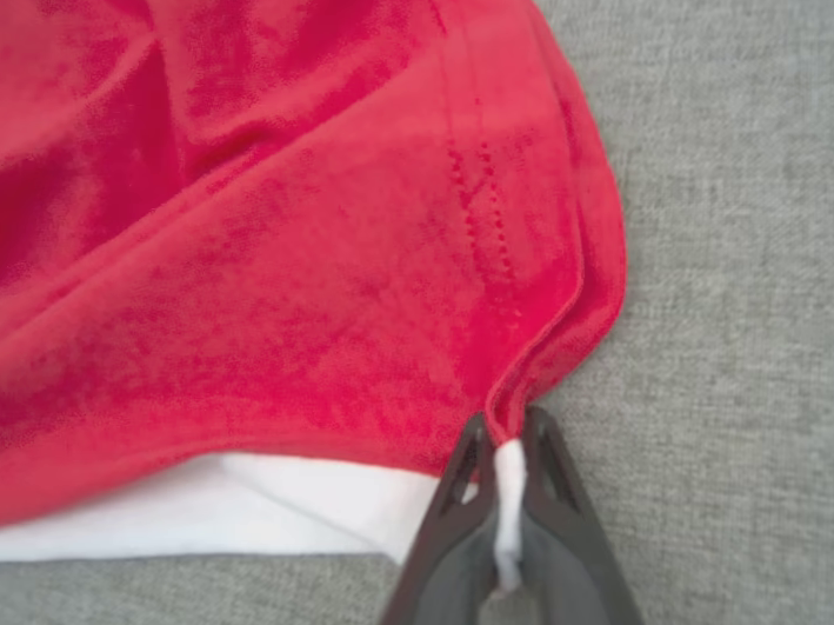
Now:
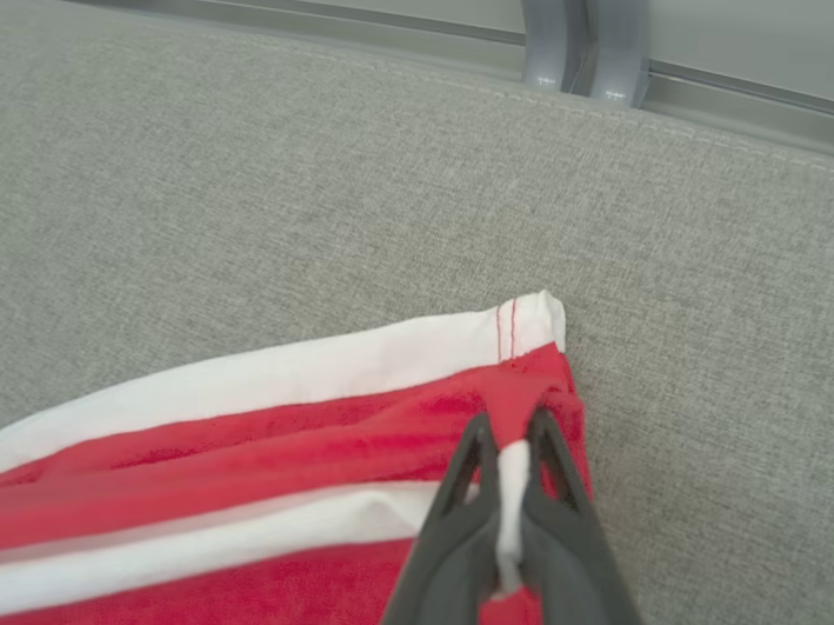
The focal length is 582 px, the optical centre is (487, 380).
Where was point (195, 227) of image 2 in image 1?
out of view
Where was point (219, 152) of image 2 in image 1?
out of view
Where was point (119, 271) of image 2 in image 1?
out of view
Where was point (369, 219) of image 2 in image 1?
out of view
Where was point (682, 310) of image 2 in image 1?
out of view
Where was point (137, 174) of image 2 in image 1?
out of view
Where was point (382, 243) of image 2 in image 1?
out of view
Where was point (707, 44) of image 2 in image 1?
out of view
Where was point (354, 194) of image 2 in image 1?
out of view
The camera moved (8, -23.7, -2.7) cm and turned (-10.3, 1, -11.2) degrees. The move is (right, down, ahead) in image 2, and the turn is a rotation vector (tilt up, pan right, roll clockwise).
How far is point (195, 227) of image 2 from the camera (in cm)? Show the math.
Match in image 1: out of view, so can't triangulate
Depth: about 20.2 cm
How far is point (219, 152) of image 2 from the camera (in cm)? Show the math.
Match in image 1: out of view, so can't triangulate
Depth: about 21.3 cm
